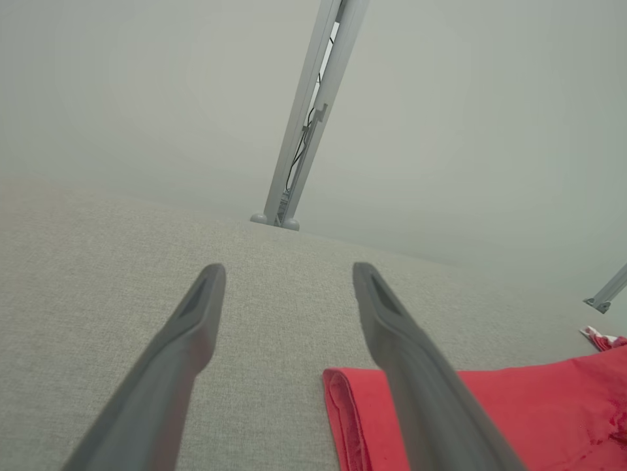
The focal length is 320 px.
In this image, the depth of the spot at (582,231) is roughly 0.816 m.
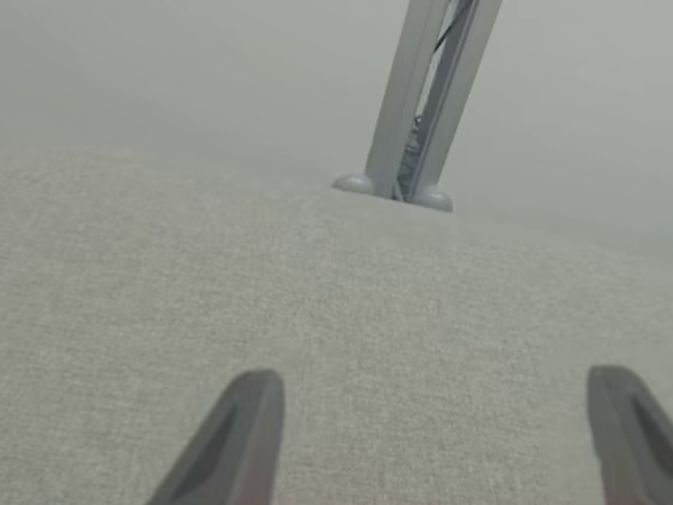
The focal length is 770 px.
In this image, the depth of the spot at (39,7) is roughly 0.646 m.
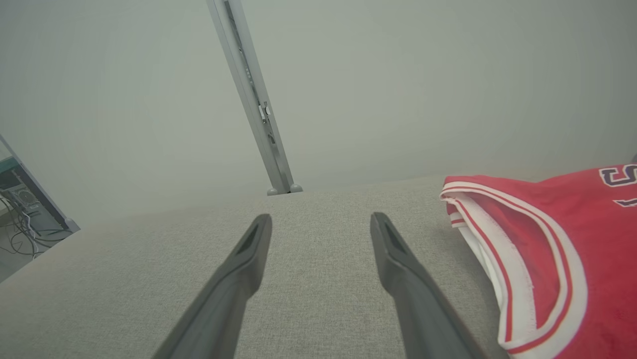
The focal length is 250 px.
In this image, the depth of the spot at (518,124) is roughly 0.503 m.
